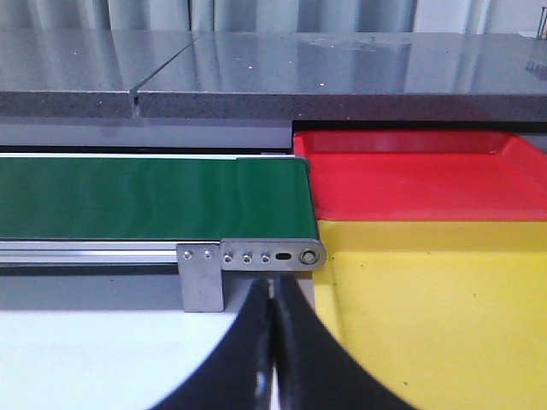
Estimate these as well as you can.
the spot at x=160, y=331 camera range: 33.2 centimetres
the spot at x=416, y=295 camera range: 36.1 centimetres
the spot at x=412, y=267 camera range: 39.4 centimetres
